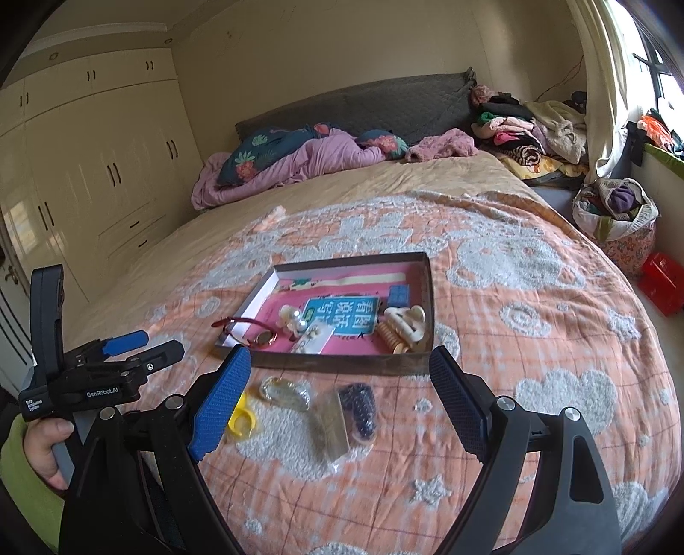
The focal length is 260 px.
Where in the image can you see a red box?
(663,281)

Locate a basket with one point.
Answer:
(613, 223)

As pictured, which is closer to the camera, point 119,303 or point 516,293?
point 516,293

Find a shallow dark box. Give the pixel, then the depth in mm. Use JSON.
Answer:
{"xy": [342, 366], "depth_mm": 300}

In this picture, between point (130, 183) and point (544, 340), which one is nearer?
point (544, 340)

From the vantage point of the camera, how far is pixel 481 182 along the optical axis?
0.81 metres

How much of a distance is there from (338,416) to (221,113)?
118.40 inches

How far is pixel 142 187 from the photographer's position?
1.87 m

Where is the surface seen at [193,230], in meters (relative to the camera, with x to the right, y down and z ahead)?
(-0.785, -0.269, 1.239)

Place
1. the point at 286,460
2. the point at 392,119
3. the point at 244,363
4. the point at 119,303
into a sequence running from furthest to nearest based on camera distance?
1. the point at 392,119
2. the point at 119,303
3. the point at 286,460
4. the point at 244,363

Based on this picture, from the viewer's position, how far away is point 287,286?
51.1 centimetres

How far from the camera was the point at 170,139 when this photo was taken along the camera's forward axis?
6.874 feet

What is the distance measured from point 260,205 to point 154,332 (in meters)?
0.92

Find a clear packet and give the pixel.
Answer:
(330, 425)

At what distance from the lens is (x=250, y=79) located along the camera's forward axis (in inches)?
75.37

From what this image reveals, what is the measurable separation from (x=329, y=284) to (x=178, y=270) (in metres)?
0.63

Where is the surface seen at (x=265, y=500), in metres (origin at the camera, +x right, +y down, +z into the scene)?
(-0.076, 0.226, 0.191)

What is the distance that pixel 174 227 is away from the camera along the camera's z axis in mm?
2297

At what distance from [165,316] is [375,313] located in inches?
19.43

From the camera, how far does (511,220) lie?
1.711 ft

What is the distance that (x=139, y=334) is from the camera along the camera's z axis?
0.23m
